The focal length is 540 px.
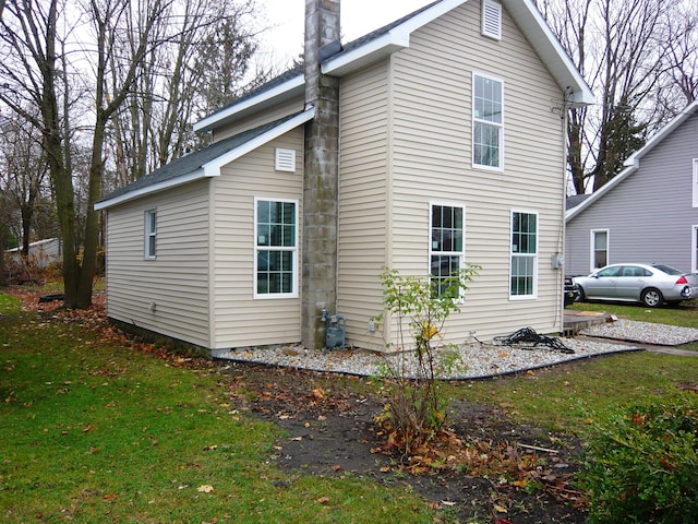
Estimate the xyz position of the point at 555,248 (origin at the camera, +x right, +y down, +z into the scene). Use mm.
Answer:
(4559, -301, 11977)

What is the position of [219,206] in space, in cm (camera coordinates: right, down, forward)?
(-213, -91, 894)

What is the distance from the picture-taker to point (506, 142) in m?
10.8

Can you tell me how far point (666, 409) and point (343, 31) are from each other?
1118 inches

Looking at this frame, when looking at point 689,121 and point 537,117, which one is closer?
point 537,117

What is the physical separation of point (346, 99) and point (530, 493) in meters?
7.56

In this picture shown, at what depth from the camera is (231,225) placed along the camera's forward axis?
29.9 ft

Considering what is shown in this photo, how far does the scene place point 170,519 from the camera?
3.56 m

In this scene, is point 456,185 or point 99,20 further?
point 99,20

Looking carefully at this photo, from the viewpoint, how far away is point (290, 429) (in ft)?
17.9

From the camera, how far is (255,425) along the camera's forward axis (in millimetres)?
5531

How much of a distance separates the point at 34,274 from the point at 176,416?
2614 centimetres

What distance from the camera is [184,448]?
15.9 feet

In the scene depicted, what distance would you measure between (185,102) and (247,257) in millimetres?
16488

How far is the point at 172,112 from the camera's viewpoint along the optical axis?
22625mm

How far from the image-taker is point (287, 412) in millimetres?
6086

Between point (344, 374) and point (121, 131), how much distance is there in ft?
71.3

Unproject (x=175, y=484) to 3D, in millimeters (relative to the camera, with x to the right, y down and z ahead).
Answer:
(-1309, 1670, 4086)

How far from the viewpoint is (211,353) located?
8.91 m

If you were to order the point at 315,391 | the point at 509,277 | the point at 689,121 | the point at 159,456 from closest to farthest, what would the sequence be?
the point at 159,456 → the point at 315,391 → the point at 509,277 → the point at 689,121

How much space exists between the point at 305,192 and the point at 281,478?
6294mm

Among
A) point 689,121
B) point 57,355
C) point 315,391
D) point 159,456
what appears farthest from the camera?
point 689,121

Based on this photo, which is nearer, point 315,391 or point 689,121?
point 315,391
